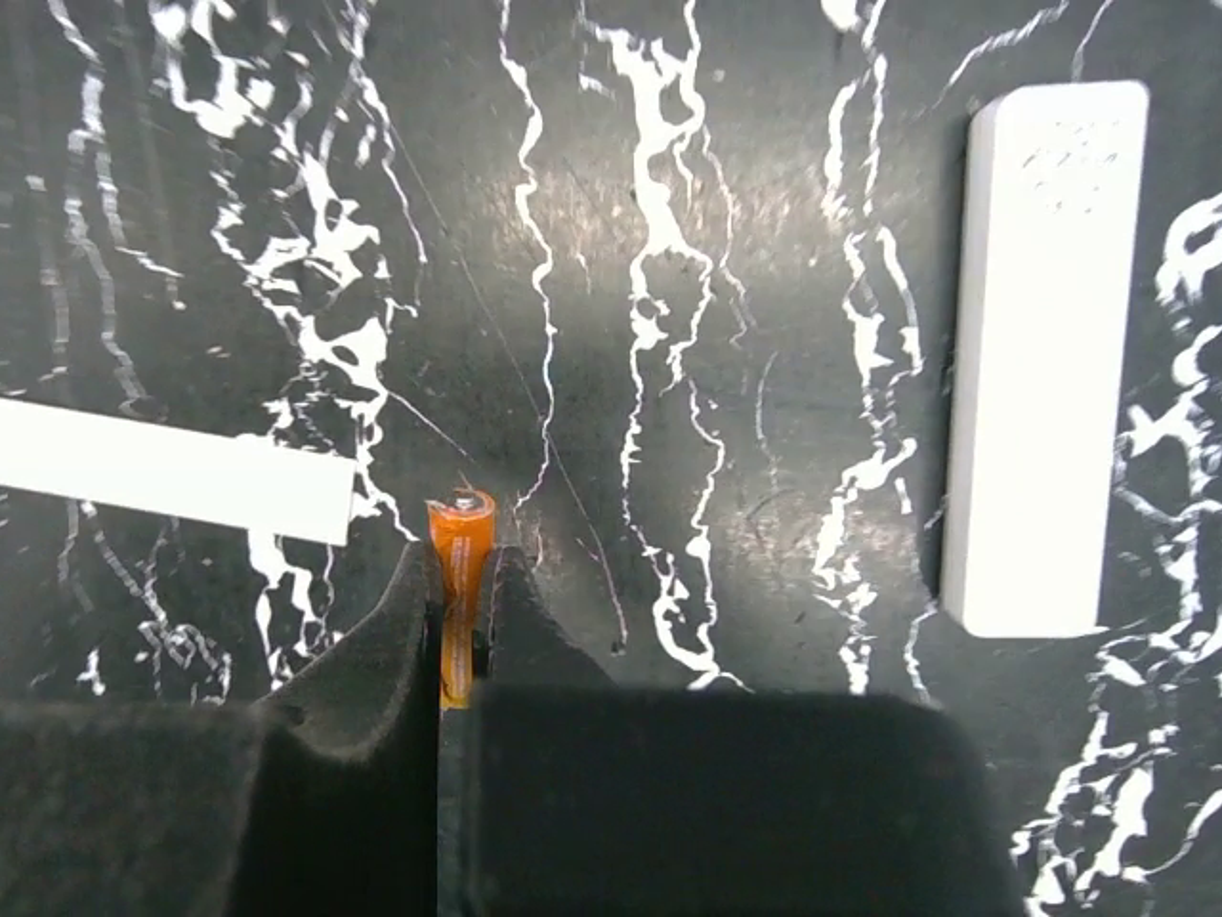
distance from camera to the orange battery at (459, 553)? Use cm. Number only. 13.7
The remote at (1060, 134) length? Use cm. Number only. 14.9
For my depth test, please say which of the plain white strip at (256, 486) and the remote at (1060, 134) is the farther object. plain white strip
